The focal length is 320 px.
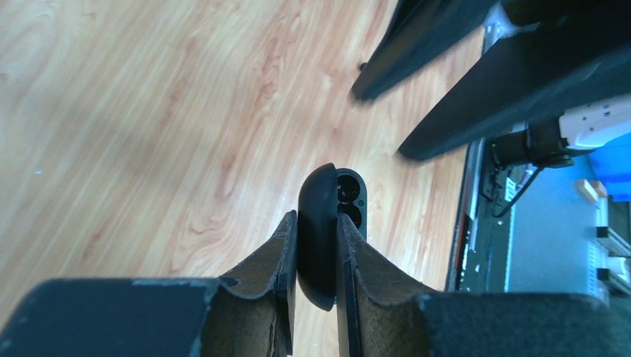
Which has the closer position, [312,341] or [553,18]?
[553,18]

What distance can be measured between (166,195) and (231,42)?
0.185m

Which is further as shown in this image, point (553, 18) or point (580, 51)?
point (553, 18)

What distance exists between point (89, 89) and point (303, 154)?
0.713ft

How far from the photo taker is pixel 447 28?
0.314 ft

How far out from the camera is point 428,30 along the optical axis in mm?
97

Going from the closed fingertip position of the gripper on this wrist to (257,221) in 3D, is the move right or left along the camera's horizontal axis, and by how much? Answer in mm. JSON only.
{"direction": "left", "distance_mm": 67}

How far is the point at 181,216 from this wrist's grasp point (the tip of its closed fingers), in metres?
0.205

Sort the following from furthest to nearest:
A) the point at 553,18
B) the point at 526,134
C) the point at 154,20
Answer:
the point at 526,134 → the point at 154,20 → the point at 553,18

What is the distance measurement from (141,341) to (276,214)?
0.330 metres

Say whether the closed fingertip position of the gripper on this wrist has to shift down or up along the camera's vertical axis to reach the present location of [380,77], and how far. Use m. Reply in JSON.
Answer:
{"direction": "up", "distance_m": 0.052}

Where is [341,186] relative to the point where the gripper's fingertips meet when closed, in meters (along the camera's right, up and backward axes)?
(0.011, 0.015, -0.005)

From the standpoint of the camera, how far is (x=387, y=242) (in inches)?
17.28

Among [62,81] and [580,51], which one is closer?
[580,51]

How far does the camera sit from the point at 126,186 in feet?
0.934

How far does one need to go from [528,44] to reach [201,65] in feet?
1.001

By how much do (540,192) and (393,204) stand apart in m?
0.442

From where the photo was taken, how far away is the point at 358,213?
0.159 metres

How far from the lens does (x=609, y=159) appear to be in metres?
0.830

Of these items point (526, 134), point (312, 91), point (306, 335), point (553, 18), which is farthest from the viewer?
point (526, 134)

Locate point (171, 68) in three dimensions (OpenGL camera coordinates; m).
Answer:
(-0.150, 0.114, -0.320)

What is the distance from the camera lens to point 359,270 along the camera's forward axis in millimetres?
83

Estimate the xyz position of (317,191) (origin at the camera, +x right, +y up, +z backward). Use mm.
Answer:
(-2, -4, -139)

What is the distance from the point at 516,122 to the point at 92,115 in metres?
0.318

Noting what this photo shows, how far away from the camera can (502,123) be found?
11.1 centimetres

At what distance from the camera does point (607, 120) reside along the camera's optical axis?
0.424 m

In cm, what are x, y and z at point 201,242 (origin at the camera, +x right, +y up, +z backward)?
(-11.6, -5.9, -31.2)
